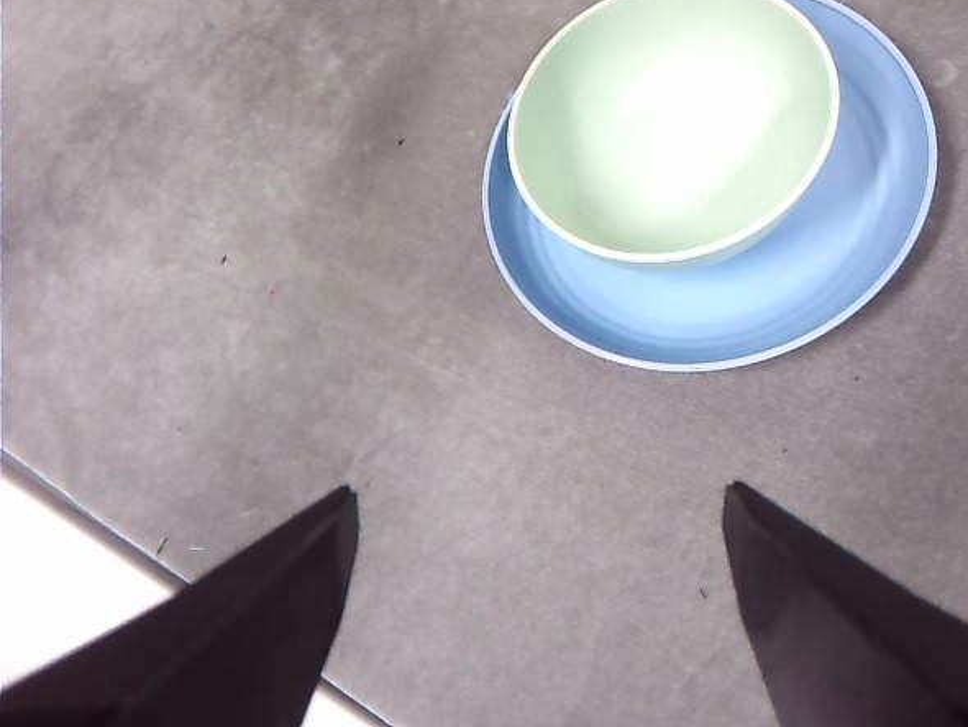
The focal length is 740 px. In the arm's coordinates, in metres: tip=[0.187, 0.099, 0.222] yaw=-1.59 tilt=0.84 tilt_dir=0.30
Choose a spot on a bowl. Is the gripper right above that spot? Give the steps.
Bowl: pixel (675, 110)
Spot straight below the gripper: (699, 601)
Error right in the image: about 0.008 m, ignoring height (the point only appears left of the landing spot because of the viewpoint)
Error up in the image: about 0.234 m
Image right, in the arm's axes = (cos(yaw), sin(yaw)) = (cos(-1.59), sin(-1.59)) = (-0.019, -1.000)
Image up, in the arm's axes = (-sin(yaw), cos(yaw)) = (1.000, -0.019)
Move = error right * image right + error up * image up = 0.008 * (-0.019, -1.000) + 0.234 * (1.000, -0.019) = (0.234, -0.012) m
Goal = tip + move = (0.187, 0.099) + (0.234, -0.012) = (0.421, 0.087) m
Distance to move = sqrt(0.234^2 + (-0.012)^2) = 0.234 m
Lined up (within 0.02 m)? 0.234 >= 0.02, so no
